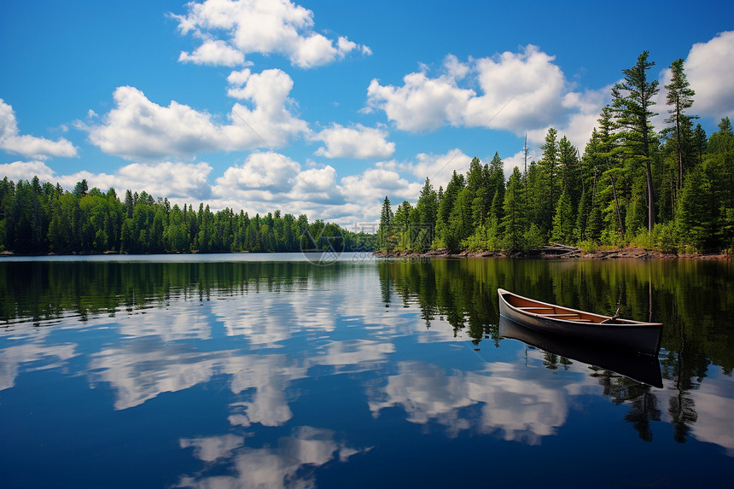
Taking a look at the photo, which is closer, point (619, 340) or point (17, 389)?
point (17, 389)

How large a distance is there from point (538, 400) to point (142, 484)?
903cm

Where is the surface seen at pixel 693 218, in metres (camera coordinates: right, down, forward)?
(49.20, -3.86, 59.06)

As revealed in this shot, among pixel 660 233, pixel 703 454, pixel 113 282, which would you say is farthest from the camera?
pixel 660 233

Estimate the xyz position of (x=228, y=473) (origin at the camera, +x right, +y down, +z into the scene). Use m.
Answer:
(-2.50, 4.12, 7.07)

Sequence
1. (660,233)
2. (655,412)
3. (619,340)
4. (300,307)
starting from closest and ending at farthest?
(655,412) < (619,340) < (300,307) < (660,233)

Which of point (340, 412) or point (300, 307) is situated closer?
point (340, 412)

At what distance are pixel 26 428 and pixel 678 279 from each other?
42.8m

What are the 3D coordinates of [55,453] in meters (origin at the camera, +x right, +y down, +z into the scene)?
(-6.31, 4.24, 7.95)

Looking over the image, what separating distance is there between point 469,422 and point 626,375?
643 centimetres

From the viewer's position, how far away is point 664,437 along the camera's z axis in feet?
26.8

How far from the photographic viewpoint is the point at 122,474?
715cm

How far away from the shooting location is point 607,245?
251 ft

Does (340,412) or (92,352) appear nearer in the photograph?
(340,412)

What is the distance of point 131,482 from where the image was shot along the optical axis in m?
6.89

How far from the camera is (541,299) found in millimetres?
25703

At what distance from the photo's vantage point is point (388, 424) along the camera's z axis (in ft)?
29.3

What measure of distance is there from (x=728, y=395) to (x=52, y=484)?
15.3 meters

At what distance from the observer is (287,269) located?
71.1m

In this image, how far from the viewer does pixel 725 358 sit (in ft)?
43.3

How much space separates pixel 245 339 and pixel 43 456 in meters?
9.64

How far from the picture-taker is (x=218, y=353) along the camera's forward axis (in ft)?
49.4

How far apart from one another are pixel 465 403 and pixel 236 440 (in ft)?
18.4
